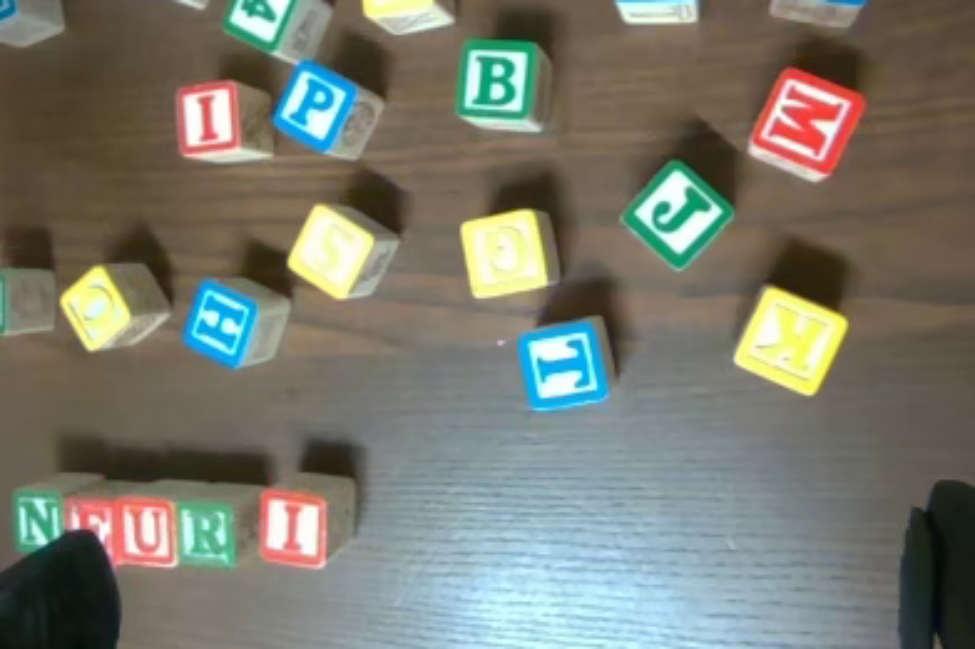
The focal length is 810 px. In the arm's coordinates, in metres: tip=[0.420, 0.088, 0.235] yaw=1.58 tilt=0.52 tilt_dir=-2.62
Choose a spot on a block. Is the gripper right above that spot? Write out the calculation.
Block: pixel (792, 334)
Spot straight below the gripper: (653, 378)
Gap right in the picture ≈ 0.050 m
Gap up in the picture ≈ 0.020 m
Picture right, in the arm's axes = (cos(yaw), sin(yaw)) = (cos(1.58), sin(1.58)) = (-0.009, 1.000)
Picture up, in the arm's axes = (-sin(yaw), cos(yaw)) = (-1.000, -0.009)
Move = gap right × picture right + gap up × picture up = 0.050 × (-0.009, 1.000) + 0.020 × (-1.000, -0.009) = (-0.020, 0.050) m
Target = tip + move = (0.420, 0.088) + (-0.020, 0.050) = (0.400, 0.138) m
Length of the move = √((-0.020)² + 0.050²) = 0.054 m
Lined up (within 0.02 m)? 0.054 ≥ 0.02, so no
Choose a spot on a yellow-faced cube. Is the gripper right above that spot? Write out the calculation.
Yellow-faced cube: pixel (511, 254)
Spot straight below the gripper: (653, 378)
Gap right in the picture ≈ -0.052 m
Gap up in the picture ≈ 0.048 m
Picture right, in the arm's axes = (cos(yaw), sin(yaw)) = (cos(1.58), sin(1.58)) = (-0.009, 1.000)
Picture up, in the arm's axes = (-sin(yaw), cos(yaw)) = (-1.000, -0.009)
Move = gap right × picture right + gap up × picture up = -0.052 × (-0.009, 1.000) + 0.048 × (-1.000, -0.009) = (-0.048, -0.052) m
Target = tip + move = (0.420, 0.088) + (-0.048, -0.052) = (0.372, 0.036) m
Length of the move = √((-0.048)² + (-0.052)²) = 0.071 m
Lined up (within 0.02 m)? 0.071 ≥ 0.02, so no
